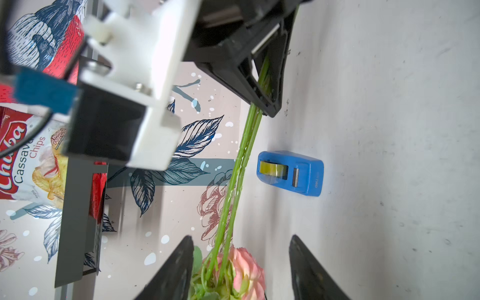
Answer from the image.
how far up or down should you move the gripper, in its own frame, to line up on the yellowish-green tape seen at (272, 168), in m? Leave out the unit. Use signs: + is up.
-0.067
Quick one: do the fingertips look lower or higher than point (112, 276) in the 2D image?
higher
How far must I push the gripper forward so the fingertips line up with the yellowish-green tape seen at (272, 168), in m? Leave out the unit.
0.170
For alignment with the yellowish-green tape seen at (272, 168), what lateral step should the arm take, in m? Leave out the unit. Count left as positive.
-0.056
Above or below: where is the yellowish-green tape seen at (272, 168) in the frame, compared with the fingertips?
above
